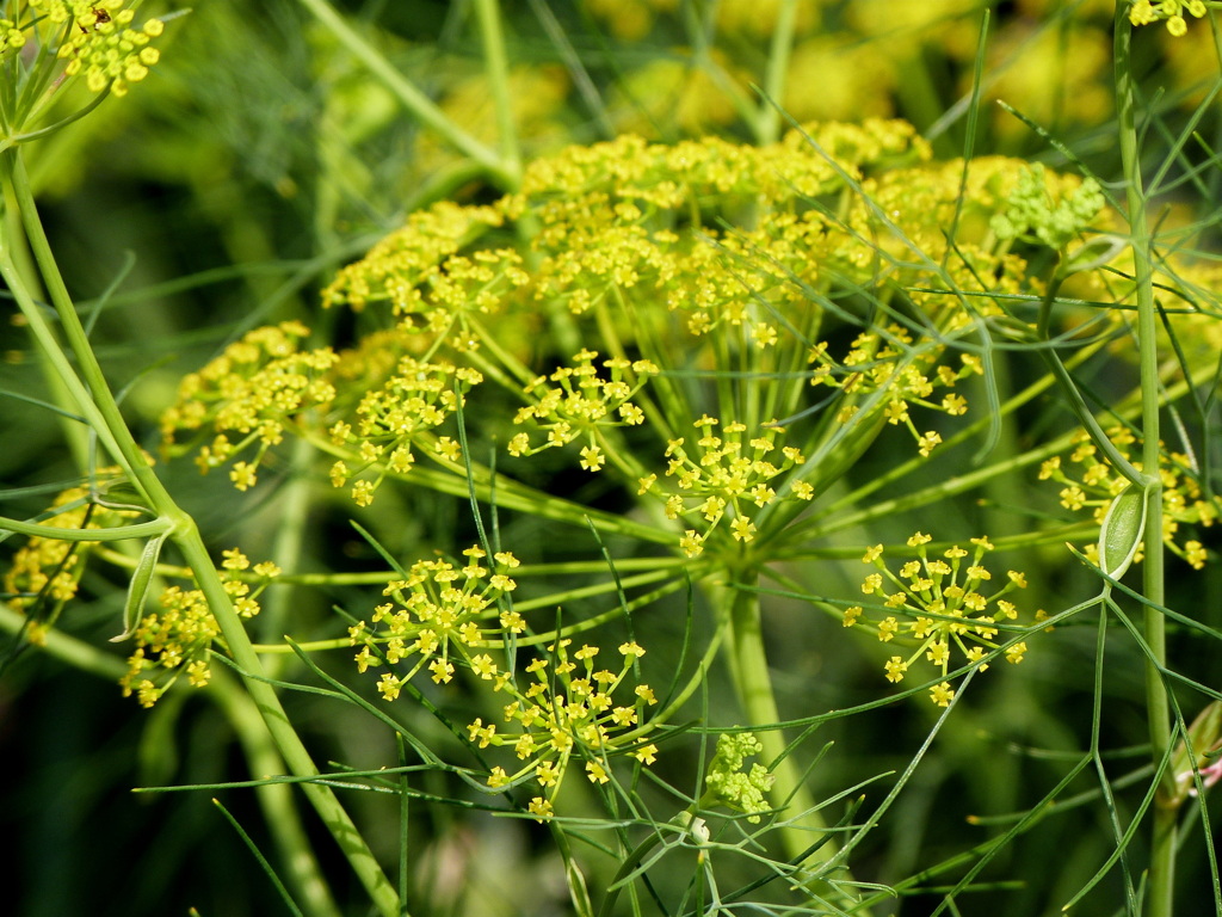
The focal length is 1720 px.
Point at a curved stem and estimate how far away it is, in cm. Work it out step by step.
Location: (771, 737)
Opposite edges: (736, 578), (820, 894)
Size in the image = sqrt((820 - 736)^2 + (894 - 578)^2) = 327 px
Real size ≈ 4.7 cm
Distance = focal length * real size / size in the image = 1720 * 4.7 / 327 = 24.7 cm
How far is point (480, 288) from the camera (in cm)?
25.3
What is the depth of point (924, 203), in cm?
25.3
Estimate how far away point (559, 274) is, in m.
0.249
